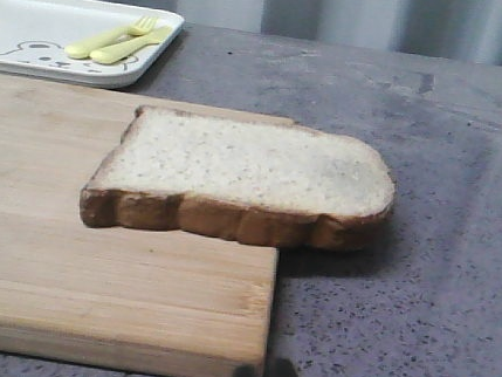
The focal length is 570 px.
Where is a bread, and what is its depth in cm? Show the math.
Location: (242, 178)
Endpoints: (99, 165), (393, 194)
Size in the image = √((393 - 99)² + (194 - 165)²) = 295 px
Actual size ≈ 13.6 cm
Depth = focal length × actual size / size in the image = 570 × 13.6 / 295 = 26.3 cm
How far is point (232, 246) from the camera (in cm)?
24.8
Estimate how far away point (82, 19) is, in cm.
62.3
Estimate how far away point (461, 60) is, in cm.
70.2
